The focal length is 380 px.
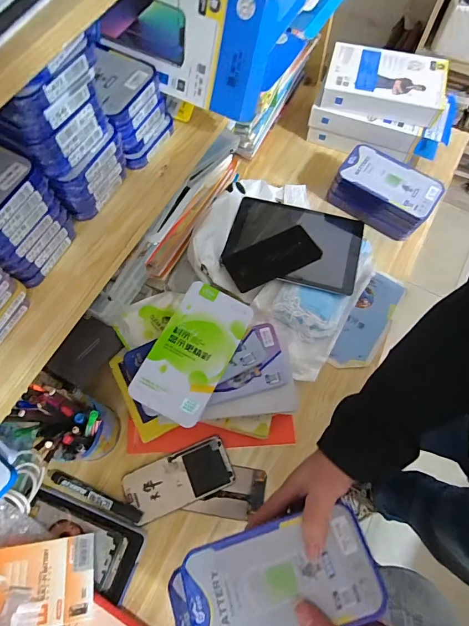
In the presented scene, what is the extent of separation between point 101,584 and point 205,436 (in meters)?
0.233

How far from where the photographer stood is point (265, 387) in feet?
1.850

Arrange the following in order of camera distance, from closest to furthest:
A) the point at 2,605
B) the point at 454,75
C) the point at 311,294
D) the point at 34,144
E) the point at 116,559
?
the point at 34,144 → the point at 2,605 → the point at 116,559 → the point at 311,294 → the point at 454,75

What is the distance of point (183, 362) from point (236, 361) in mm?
79

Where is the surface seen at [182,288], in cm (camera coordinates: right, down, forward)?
(-9.4, -4.5, 68.1)

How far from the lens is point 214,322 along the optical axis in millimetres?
546

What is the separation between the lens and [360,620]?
1.094 feet

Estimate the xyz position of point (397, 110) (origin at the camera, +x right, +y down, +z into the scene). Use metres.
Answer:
(0.306, -0.379, 0.704)

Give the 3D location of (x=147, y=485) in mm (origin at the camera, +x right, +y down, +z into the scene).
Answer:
(-131, 260, 565)

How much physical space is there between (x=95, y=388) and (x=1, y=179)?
14.08 inches

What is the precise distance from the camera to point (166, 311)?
2.068 ft

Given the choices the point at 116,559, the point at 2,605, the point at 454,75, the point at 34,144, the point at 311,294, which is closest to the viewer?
the point at 34,144

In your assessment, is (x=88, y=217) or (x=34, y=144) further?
(x=88, y=217)

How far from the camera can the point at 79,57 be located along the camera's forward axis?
0.323m

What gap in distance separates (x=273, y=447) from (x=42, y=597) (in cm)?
35.6

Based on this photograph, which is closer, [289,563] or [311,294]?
[289,563]

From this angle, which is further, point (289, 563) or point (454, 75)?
point (454, 75)

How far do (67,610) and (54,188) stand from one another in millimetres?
504

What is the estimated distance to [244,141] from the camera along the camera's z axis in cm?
69.0

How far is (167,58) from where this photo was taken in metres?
0.453

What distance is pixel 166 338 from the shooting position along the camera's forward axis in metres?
0.535

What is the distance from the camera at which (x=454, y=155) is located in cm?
78.3

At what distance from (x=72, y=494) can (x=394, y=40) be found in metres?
1.948
